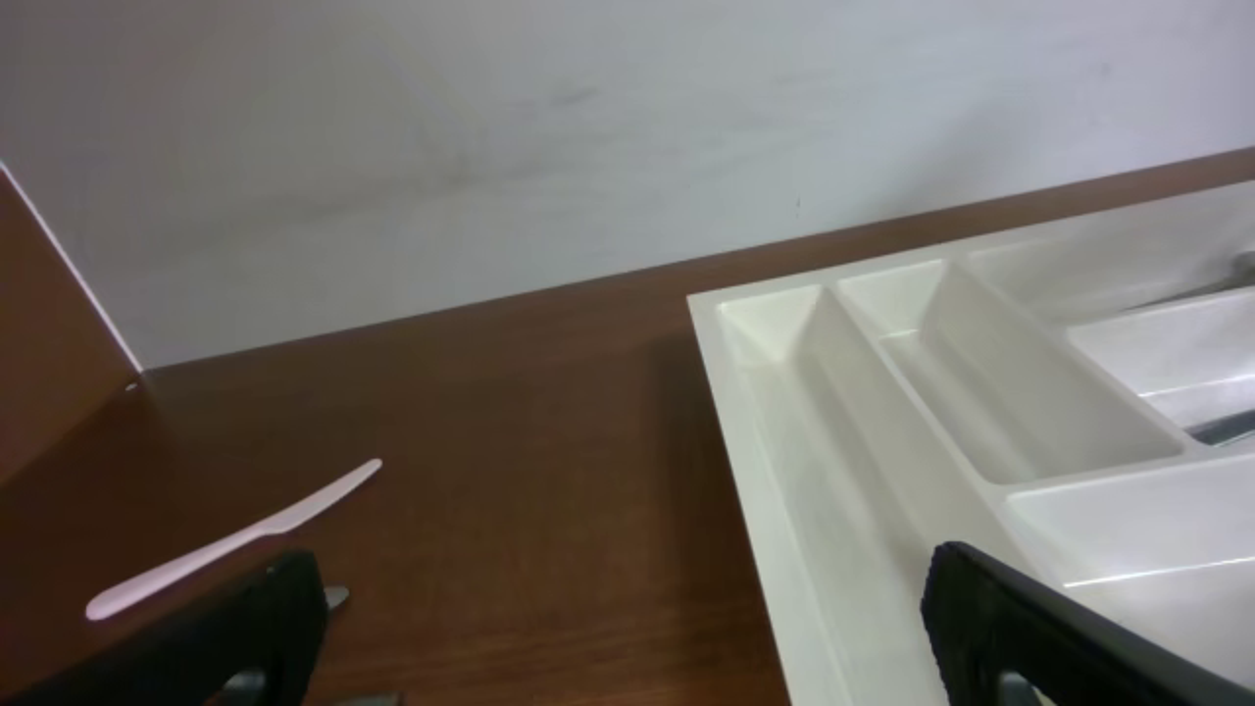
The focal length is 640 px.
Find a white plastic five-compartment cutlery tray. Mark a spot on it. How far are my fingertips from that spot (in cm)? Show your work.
Where the fingertips would meet: pixel (624, 580), depth ≈ 9.5 cm
White plastic five-compartment cutlery tray: pixel (965, 395), depth ≈ 36.7 cm
Forward = object depth − fingertip depth = 36.7 − 9.5 = 27.2 cm
Right of the fingertips ≈ 19.5 cm
Down from the fingertips ≈ -1.0 cm
Total distance = √(forward² + right² + down²) = √(27.2² + 19.5² + (-1.0)²) = 33.5 cm
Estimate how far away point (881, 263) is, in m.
0.417
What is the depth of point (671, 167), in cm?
57.3
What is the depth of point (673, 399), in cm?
42.3
